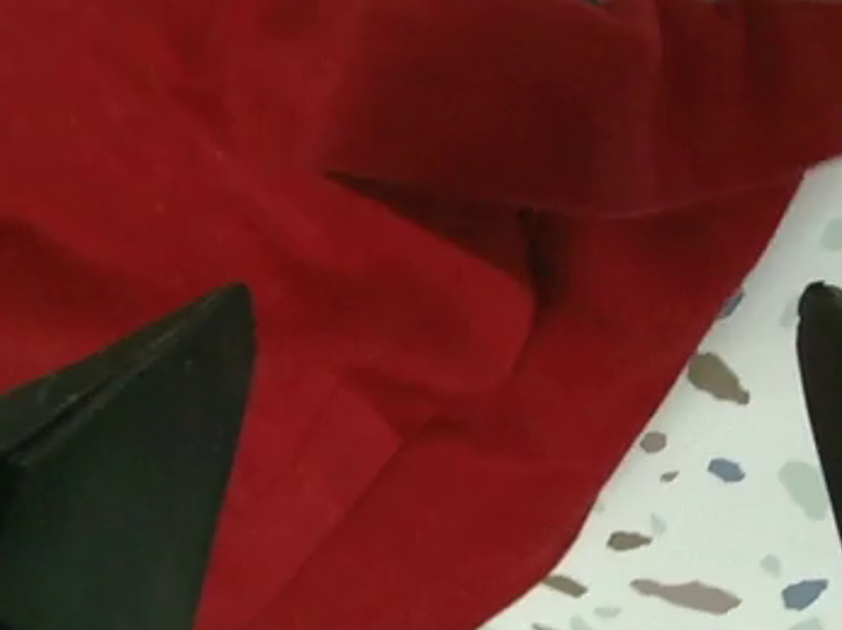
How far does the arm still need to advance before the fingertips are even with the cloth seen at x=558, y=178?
I'd say 4.1 cm.
